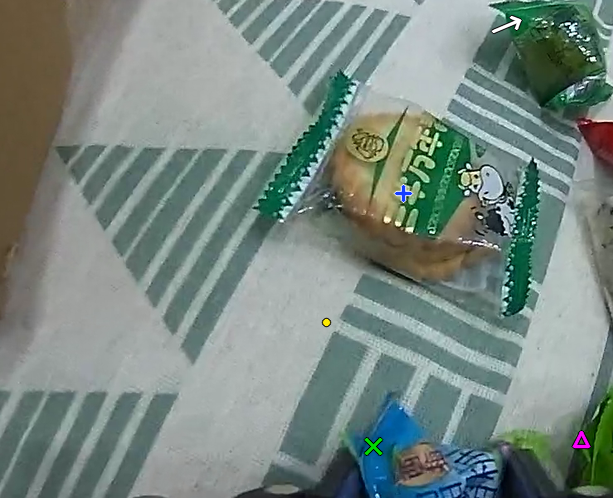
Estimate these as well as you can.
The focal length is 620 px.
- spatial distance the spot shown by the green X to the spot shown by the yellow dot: 45mm
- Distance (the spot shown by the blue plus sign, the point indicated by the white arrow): 98mm
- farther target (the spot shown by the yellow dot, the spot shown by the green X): The spot shown by the yellow dot
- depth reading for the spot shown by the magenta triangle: 161mm
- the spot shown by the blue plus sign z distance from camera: 172mm
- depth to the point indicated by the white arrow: 214mm
